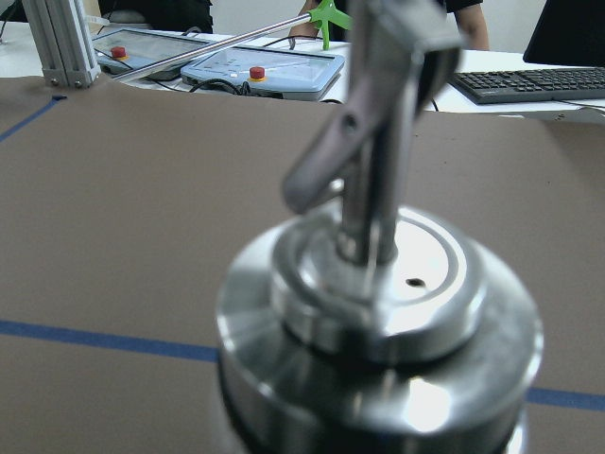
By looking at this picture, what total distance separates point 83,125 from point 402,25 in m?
0.489

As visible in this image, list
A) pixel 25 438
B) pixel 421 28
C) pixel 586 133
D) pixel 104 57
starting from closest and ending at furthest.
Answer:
pixel 421 28, pixel 25 438, pixel 586 133, pixel 104 57

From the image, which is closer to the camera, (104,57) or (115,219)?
(115,219)

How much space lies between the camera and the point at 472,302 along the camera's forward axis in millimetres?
125

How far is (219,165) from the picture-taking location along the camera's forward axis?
0.441 m

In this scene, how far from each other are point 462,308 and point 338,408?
0.044m

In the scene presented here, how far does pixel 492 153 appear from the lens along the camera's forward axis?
479mm

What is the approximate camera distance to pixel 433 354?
122 millimetres

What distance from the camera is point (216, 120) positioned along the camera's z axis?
52.3 cm

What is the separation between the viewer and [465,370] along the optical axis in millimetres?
123

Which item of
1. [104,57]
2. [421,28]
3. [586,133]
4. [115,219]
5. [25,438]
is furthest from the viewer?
[104,57]

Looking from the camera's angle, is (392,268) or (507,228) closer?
(392,268)

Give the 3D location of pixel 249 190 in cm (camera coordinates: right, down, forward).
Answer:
(-5.1, -3.3, 40.6)

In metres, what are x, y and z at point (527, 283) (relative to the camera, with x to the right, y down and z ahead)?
(0.164, 0.042, 0.319)

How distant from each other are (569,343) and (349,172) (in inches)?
9.19

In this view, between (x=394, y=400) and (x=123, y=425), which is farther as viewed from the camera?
(x=123, y=425)

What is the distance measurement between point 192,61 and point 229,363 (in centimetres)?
89.8

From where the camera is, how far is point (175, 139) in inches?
18.98

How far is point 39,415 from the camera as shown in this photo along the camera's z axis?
0.229 metres

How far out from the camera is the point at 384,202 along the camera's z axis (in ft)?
0.421

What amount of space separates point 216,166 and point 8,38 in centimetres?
106.2

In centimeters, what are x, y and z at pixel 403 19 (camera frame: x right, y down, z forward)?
(2.4, -5.0, 10.5)

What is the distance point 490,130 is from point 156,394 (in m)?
0.466
